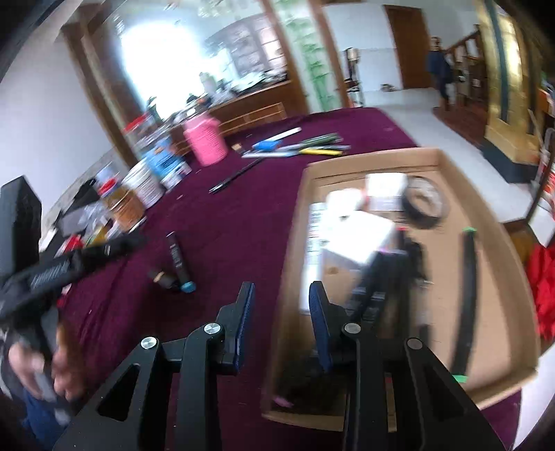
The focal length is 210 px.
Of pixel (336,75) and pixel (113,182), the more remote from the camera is pixel (336,75).
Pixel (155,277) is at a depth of 26.7 centimeters.
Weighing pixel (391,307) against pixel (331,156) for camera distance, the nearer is pixel (391,307).
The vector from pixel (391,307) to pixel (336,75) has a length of 129.0 centimeters.
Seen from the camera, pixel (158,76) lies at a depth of 106.2 centimeters.
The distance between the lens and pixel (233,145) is 57.7 centimeters.
